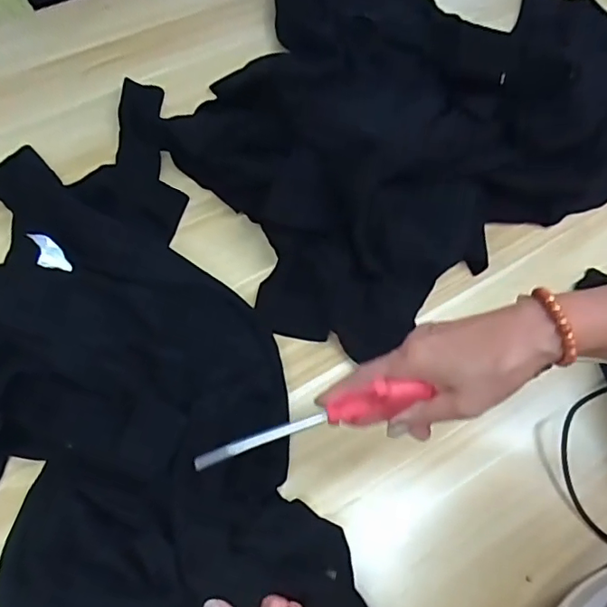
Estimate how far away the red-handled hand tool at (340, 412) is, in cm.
37.3
